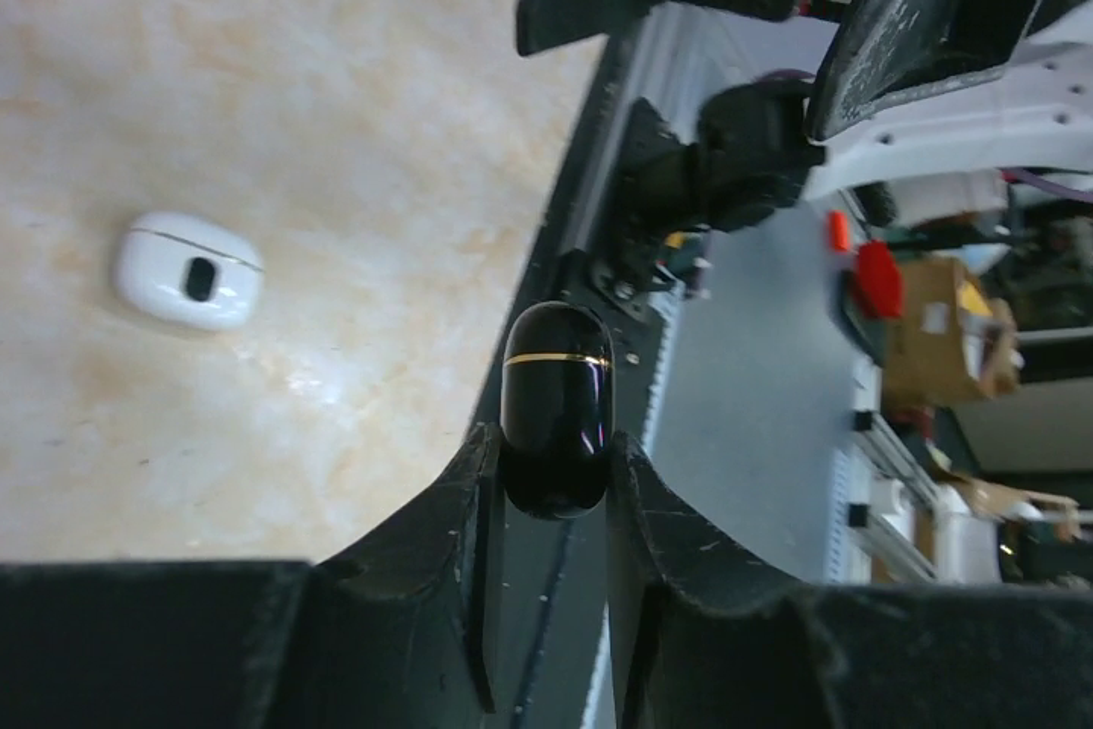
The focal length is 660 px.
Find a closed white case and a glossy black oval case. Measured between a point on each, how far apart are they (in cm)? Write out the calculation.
Closed white case: pixel (188, 272), depth ≈ 26.6 cm
Glossy black oval case: pixel (556, 403), depth ≈ 12.1 cm
Difference in the image plane ≈ 15.6 cm
Depth difference = 26.6 − 12.1 = 14.5 cm
Total distance = √(difference in the image plane² + depth difference²) = √(15.6² + 14.5²) = 21.3 cm
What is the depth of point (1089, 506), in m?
3.644
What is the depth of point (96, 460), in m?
0.255
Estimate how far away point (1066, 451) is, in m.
3.777
